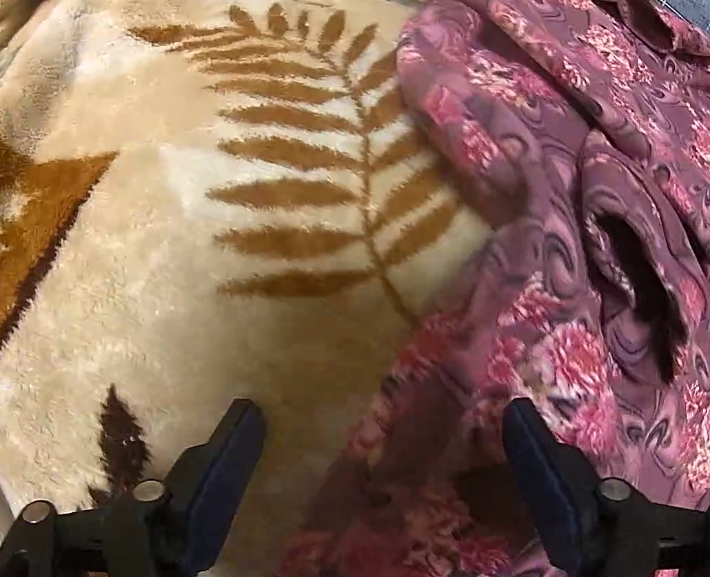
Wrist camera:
Q: distance camera the point at (501,462)
A: Roughly 10.9 centimetres.
Q: distance camera the point at (401,452)
A: Roughly 11.3 centimetres.
Q: Say whether the point at (305,532) sits closer to the lens than the point at (446,159) does. Yes or no?
A: Yes.
